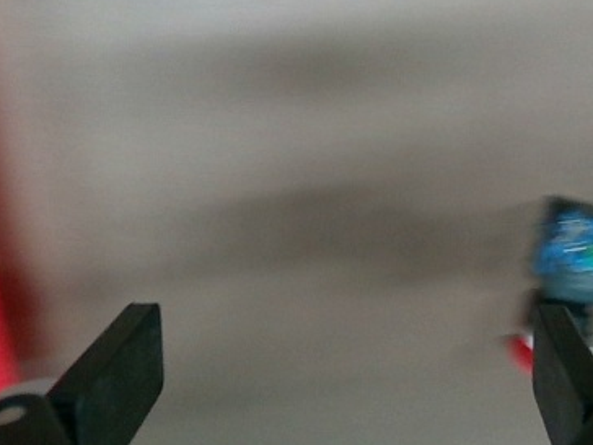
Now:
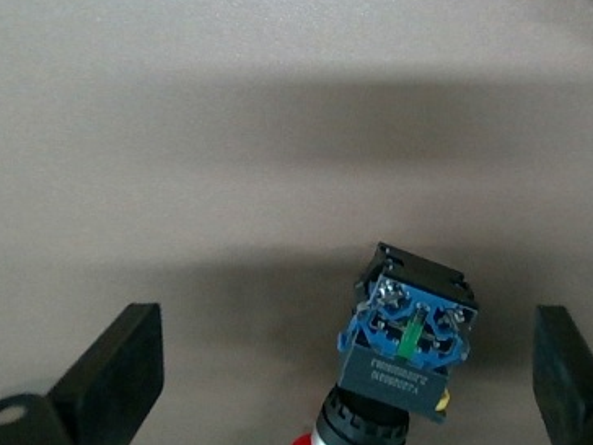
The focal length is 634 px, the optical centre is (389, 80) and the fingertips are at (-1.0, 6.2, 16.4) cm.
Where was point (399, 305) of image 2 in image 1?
[581, 235]
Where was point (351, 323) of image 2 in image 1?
[544, 252]
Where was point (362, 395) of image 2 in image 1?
[561, 299]
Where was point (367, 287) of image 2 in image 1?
[553, 227]
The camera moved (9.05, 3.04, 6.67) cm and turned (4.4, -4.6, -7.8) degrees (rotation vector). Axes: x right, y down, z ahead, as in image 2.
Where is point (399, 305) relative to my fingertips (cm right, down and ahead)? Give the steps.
In image 1: (581, 235)
Lens distortion: small
With the camera's turn undone = (581, 235) rotated by (-4.4, 4.6, 7.8) degrees = (616, 322)
Disparity in x = 616 - 399 = 217 px
Pixels from centre = 616 - 389 = 227 px
Depth = (focal length * move right - pixels from centre * move ahead) / disparity = (634 * 9.05 - 227 * 6.67) / 217 = (5737.7 - 1514.09) / 217 = 4223.61 / 217 = 19.5 cm
Right of the camera = (x - centre x) * depth / focal length = (399 - 389) * 19.5 / 634 = 0.3 cm
Down from the camera = (y - centre y) * depth / focal length = (305 - 80) * 19.5 / 634 = 6.9 cm
From the fingertips = (right, down, depth) - fingertips = (0.3, 6.9, 19.5) - (-1.0, 6.2, 16.4) = (1.3, 0.7, 3.1) cm
Between the fingers? no
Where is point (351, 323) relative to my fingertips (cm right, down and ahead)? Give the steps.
In image 1: (544, 252)
Lens distortion: small
With the camera's turn undone = (544, 252) rotated by (-4.4, 4.6, 7.8) degrees = (574, 334)
Disparity in x = 574 - 351 = 223 px
Pixels from centre = 574 - 389 = 185 px
Depth = (focal length * move right - pixels from centre * move ahead) / disparity = (634 * 9.05 - 185 * 6.67) / 223 = (5737.7 - 1233.95) / 223 = 4503.75 / 223 = 20.2 cm
Right of the camera = (x - centre x) * depth / focal length = (351 - 389) * 20.2 / 634 = -1.2 cm
Down from the camera = (y - centre y) * depth / focal length = (323 - 80) * 20.2 / 634 = 7.7 cm
From the fingertips = (right, down, depth) - fingertips = (-1.2, 7.7, 20.2) - (-1.0, 6.2, 16.4) = (-0.2, 1.5, 3.8) cm
Between the fingers? no
